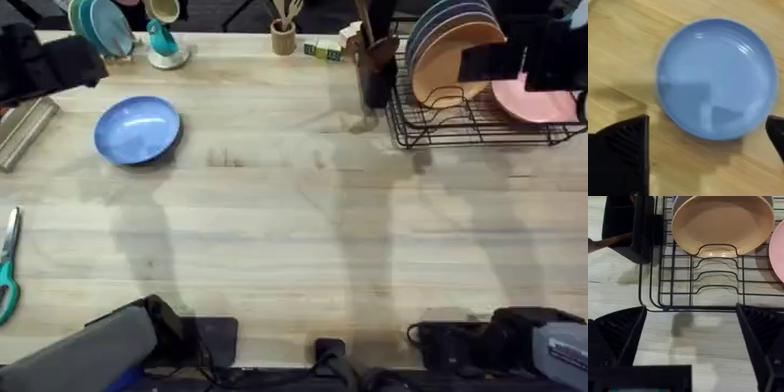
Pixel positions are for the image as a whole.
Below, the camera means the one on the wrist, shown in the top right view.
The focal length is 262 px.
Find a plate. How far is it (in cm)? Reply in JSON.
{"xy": [717, 78], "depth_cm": 40.8}
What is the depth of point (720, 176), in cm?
40.1
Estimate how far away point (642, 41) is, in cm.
42.2
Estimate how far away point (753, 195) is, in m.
0.40
